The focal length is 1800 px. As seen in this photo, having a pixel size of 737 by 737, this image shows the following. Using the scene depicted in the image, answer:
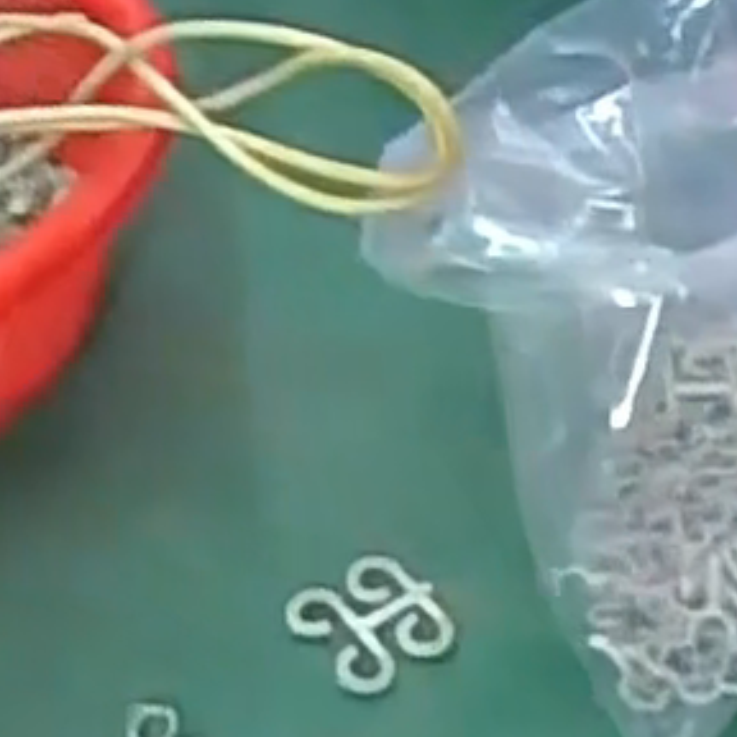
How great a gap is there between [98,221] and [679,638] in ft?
0.592

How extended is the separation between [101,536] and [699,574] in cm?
16.2

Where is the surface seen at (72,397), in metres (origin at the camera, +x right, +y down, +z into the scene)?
(-0.086, 0.008, 0.528)

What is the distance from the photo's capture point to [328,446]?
0.512 metres

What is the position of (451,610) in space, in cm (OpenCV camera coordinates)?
(2.2, 6.2, 46.9)

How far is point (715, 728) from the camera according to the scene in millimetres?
440

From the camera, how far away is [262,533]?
0.500 m

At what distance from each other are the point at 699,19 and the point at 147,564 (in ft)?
0.691

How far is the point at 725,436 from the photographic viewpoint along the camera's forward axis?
496mm

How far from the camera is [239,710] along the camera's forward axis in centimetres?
45.5

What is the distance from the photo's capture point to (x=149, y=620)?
18.75 inches

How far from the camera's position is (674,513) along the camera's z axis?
47.4 cm

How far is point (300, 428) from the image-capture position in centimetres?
52.0

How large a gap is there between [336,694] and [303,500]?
2.61 inches

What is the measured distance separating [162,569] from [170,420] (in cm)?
5.3

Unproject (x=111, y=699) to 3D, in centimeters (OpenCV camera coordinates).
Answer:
(-6.4, 8.2, 45.9)

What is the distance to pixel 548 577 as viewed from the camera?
0.463 meters
